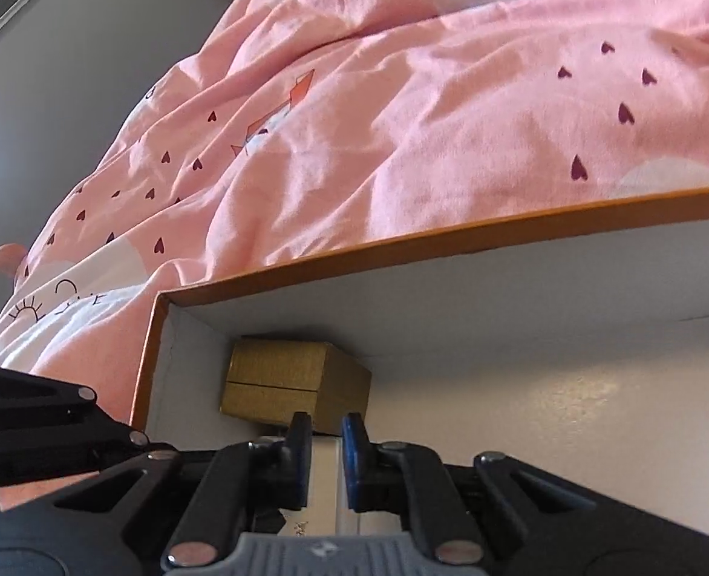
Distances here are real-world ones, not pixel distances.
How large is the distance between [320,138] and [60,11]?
1392mm

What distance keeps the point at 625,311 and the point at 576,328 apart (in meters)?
0.029

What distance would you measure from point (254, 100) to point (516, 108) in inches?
11.08

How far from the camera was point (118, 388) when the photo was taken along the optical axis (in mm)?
292

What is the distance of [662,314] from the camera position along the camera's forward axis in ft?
0.627

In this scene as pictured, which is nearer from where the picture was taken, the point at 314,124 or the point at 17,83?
the point at 314,124

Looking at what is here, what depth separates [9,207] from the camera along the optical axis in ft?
3.300

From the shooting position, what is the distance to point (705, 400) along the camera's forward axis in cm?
17.6

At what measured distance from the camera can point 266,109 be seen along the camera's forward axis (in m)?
0.433

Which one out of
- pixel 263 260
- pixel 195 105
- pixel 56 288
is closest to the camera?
pixel 263 260

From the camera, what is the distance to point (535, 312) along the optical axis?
0.654ft

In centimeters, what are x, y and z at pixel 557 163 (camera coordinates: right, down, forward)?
(11.8, -7.3, 23.9)

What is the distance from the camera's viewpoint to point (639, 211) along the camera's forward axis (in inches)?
4.99

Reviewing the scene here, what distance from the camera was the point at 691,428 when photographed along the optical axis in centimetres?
17.5

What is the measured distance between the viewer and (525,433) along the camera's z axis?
0.708ft

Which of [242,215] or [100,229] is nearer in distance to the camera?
[242,215]

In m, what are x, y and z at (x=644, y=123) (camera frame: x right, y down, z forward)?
(0.168, -0.097, 0.211)

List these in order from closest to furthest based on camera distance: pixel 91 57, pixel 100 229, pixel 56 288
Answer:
pixel 56 288 < pixel 100 229 < pixel 91 57

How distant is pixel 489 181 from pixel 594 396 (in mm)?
135

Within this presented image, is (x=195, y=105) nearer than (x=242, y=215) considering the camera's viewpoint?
No

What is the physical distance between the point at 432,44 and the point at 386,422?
1.085 ft

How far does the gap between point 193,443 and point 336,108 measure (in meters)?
0.264

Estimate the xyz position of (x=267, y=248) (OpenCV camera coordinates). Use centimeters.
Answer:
(-6.5, -3.0, 33.3)
